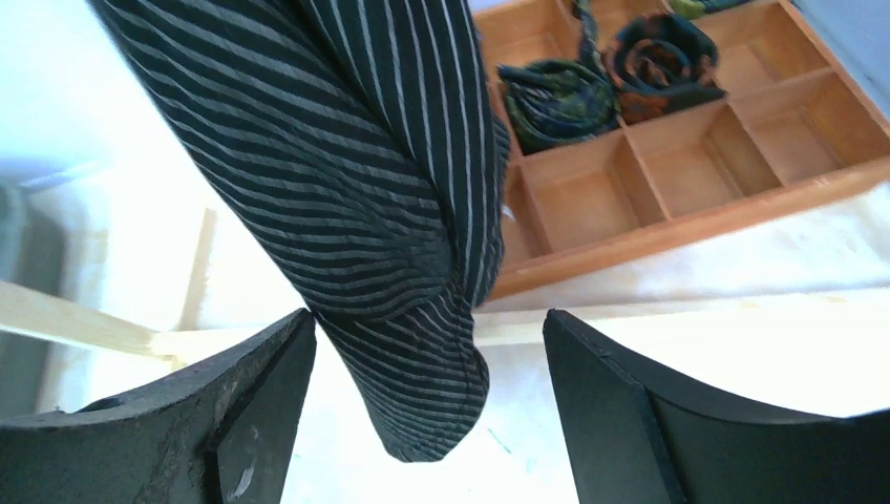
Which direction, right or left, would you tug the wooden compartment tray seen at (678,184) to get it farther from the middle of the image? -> right
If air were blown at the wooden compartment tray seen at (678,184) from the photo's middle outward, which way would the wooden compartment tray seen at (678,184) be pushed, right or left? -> right
